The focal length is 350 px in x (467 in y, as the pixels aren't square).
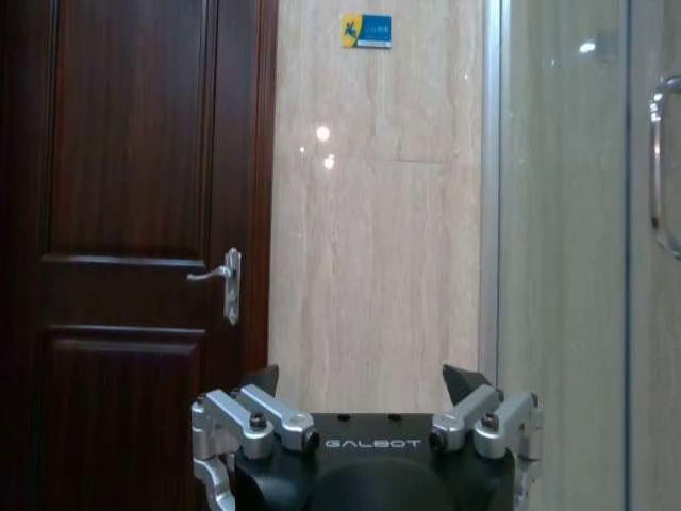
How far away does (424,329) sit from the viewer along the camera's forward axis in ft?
2.755

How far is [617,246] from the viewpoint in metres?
0.482

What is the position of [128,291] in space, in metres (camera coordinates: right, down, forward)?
(-0.582, 0.060, 0.924)

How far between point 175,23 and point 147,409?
79.1 centimetres

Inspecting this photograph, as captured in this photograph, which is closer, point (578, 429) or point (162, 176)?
point (578, 429)

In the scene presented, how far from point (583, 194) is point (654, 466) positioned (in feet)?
0.989

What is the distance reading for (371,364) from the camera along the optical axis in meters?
0.834

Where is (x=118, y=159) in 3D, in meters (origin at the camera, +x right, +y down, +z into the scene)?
(-0.616, -0.209, 0.936)

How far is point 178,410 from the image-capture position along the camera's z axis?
3.010 feet

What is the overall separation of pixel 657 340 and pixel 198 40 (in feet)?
3.564

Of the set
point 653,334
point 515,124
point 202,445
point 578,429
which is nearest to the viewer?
point 202,445

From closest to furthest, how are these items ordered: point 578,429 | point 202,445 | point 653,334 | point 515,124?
point 202,445 → point 653,334 → point 578,429 → point 515,124

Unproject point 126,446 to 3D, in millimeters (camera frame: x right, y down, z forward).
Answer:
(-582, 369, 912)

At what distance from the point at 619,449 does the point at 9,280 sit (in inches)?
53.02

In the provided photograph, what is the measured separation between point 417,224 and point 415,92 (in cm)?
24.8

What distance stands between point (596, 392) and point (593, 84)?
0.357 meters

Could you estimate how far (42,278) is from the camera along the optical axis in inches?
36.15

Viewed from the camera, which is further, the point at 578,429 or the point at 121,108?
the point at 121,108

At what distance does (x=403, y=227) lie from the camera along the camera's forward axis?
848 mm

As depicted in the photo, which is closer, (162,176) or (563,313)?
(563,313)

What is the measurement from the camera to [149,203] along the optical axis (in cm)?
93.3

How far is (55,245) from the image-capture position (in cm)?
92.2

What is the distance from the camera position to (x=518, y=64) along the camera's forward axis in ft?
2.739
